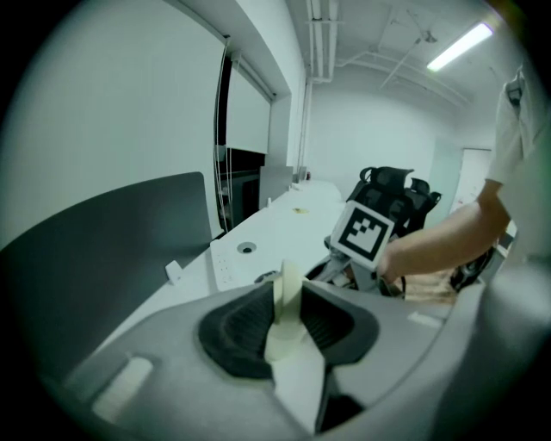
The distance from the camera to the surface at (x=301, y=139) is 82.3 in.
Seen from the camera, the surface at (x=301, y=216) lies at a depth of 28.8 in.
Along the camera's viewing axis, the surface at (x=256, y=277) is 12.9 in out.
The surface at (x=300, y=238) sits 20.7 in from the camera.
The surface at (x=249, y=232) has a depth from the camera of 21.0 in.
